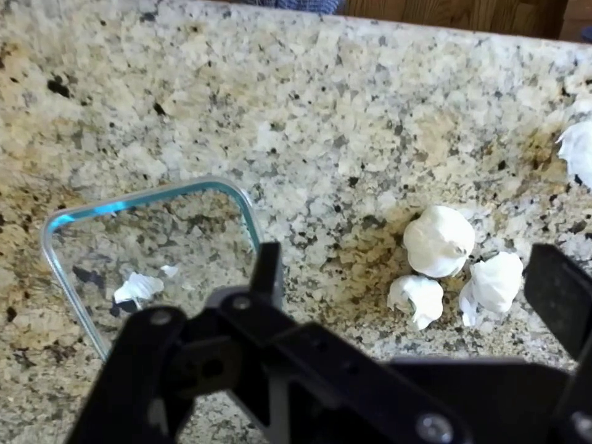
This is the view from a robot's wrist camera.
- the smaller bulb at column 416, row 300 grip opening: 53 millimeters
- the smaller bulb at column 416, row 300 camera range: 393 millimeters
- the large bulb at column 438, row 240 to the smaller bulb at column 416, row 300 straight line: 61 millimeters
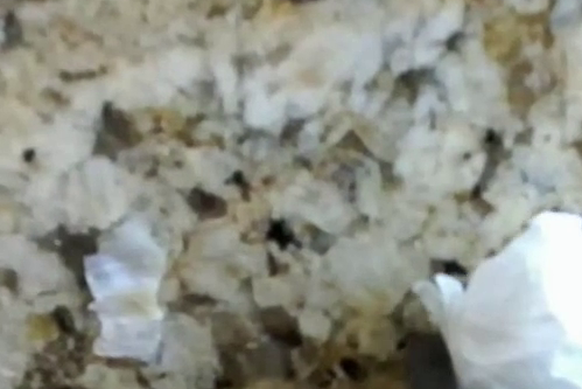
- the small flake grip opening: 14 millimeters
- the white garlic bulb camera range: 131 millimeters
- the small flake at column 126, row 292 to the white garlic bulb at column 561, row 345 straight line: 86 millimeters
